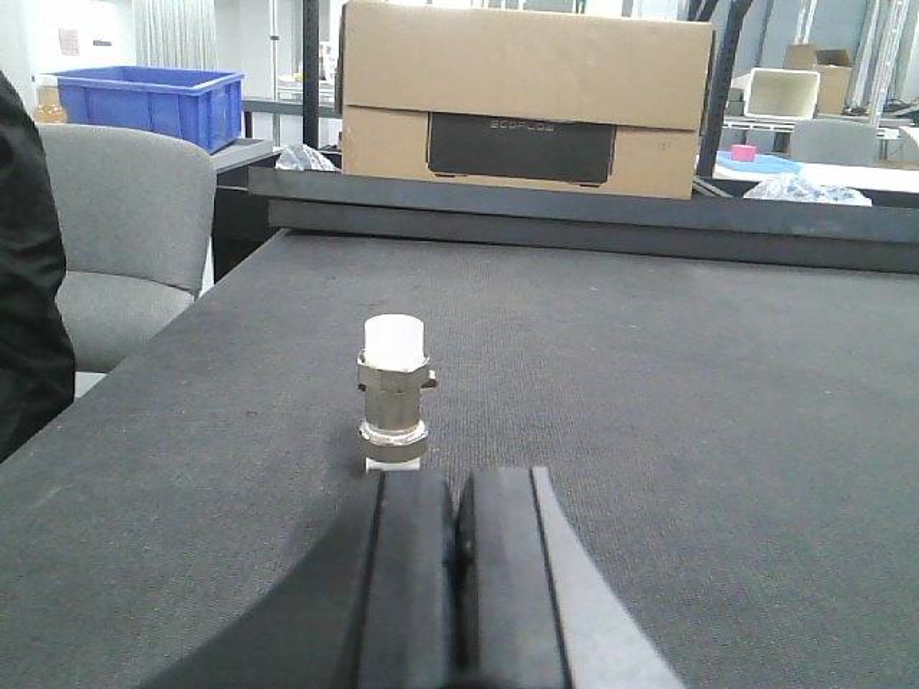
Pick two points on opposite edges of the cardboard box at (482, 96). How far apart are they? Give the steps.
Physical size ≈ 46.5 cm
Edges: (342, 87), (703, 111)
Size in pixels = √((703 - 342)² + (111 - 87)²) = 362 px
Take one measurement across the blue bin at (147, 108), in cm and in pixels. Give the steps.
Physical size ≈ 40.0 cm
Edges: (61, 104), (241, 113)
Size in pixels = √((241 - 61)² + (113 - 104)²) = 180 px
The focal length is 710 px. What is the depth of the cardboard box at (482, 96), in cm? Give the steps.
Depth = focal length · physical size / size in pixels = 710 · 46.5 / 362 = 91.2 cm
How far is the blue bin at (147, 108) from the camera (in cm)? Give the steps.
Depth = focal length · physical size / size in pixels = 710 · 40.0 / 180 = 157.8 cm
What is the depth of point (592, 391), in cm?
53.5
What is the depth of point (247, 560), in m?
0.340
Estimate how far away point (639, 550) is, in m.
0.362
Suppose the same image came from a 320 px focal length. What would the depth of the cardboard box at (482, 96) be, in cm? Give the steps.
Depth = focal length · physical size / size in pixels = 320 · 46.5 / 362 = 41.1 cm
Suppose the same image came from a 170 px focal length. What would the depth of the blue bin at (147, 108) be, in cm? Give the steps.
Depth = focal length · physical size / size in pixels = 170 · 40.0 / 180 = 37.8 cm
